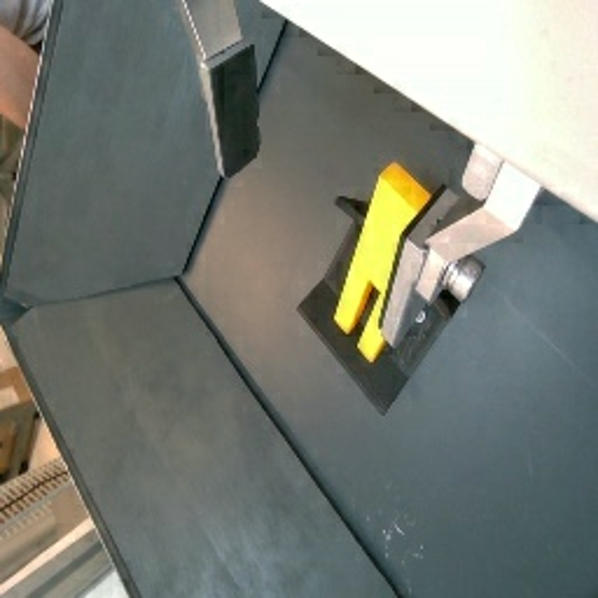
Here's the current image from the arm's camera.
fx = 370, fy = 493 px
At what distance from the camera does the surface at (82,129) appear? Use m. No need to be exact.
0.42
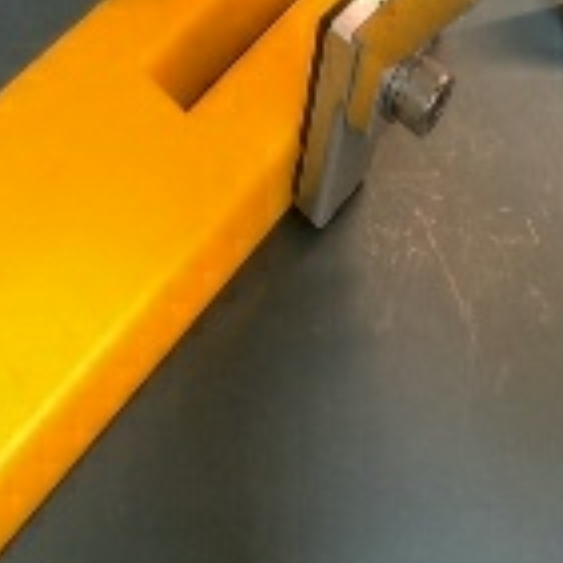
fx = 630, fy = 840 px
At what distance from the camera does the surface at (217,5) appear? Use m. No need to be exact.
0.14
